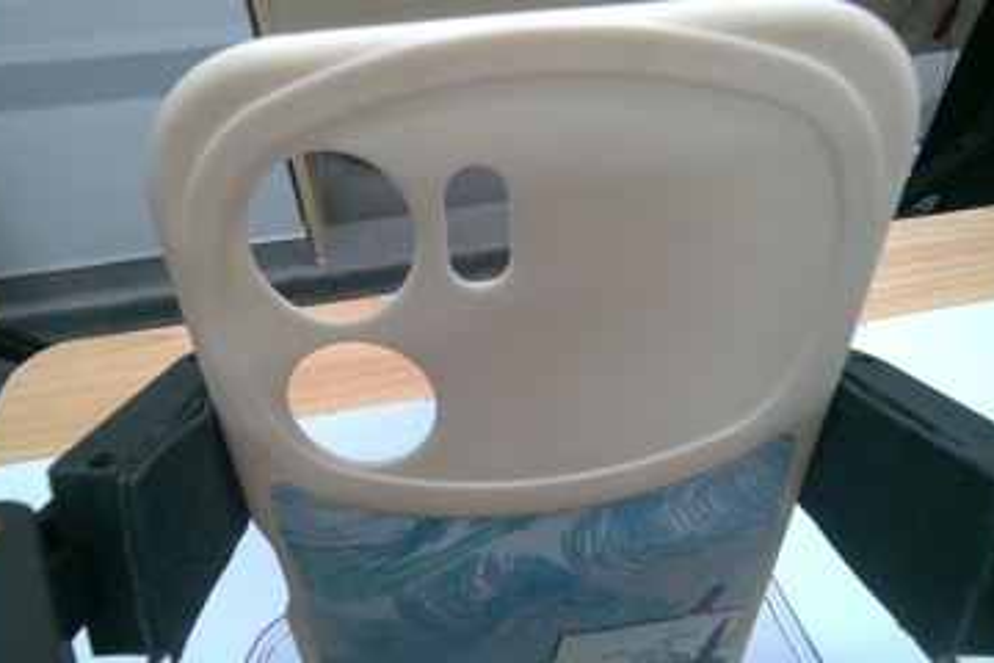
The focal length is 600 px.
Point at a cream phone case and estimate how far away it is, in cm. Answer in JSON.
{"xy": [537, 277], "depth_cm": 6.1}
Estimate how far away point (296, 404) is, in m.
0.254
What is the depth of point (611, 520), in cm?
7.6
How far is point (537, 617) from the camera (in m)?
0.083
